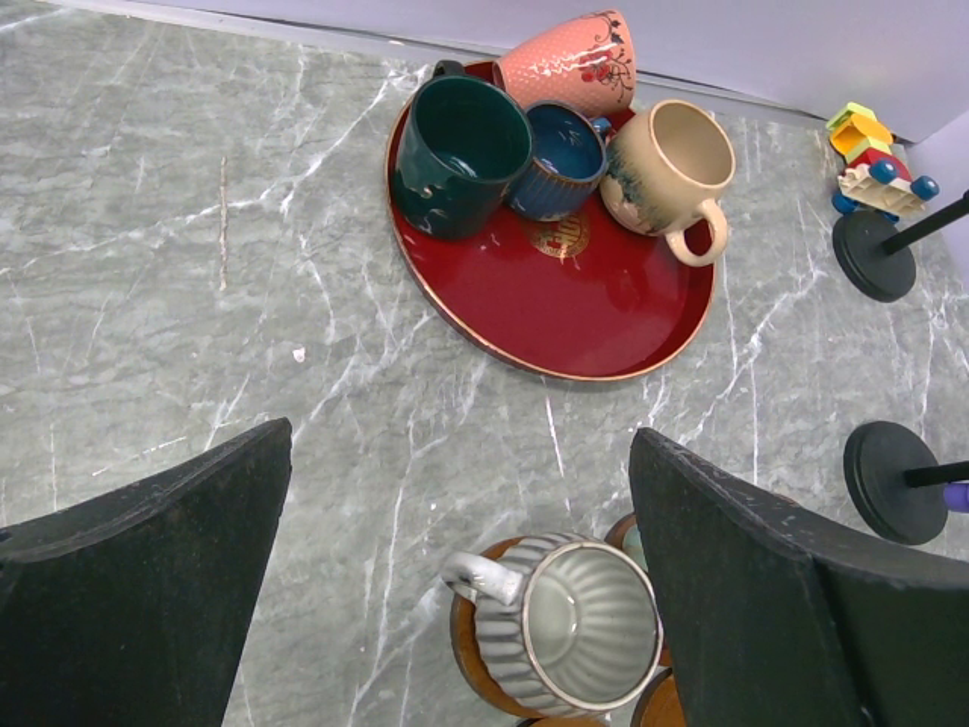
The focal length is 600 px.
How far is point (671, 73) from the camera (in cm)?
65.4
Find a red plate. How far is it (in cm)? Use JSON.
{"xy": [583, 299], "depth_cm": 49.1}
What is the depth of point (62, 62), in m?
0.41
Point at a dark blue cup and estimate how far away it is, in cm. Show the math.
Location: (553, 197)
Edge pixels: (550, 220), (573, 109)
Size in pixels = √((573 - 550)² + (220 - 109)²) = 113 px
True size ≈ 8.9 cm
Distance from the camera = focal length · true size / size in pixels = 600 · 8.9 / 113 = 47.3 cm
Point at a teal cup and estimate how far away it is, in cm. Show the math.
Location: (465, 140)
Edge pixels: (416, 226), (495, 88)
Size in pixels = √((495 - 416)² + (226 - 88)²) = 159 px
True size ≈ 11.2 cm
Distance from the camera = focal length · true size / size in pixels = 600 · 11.2 / 159 = 42.3 cm
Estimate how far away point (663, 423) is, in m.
0.48
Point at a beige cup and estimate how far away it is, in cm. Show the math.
Location: (682, 190)
Edge pixels: (644, 233), (714, 121)
Size in pixels = √((714 - 644)² + (233 - 121)²) = 132 px
True size ≈ 10.8 cm
Distance from the camera = focal length · true size / size in pixels = 600 · 10.8 / 132 = 49.1 cm
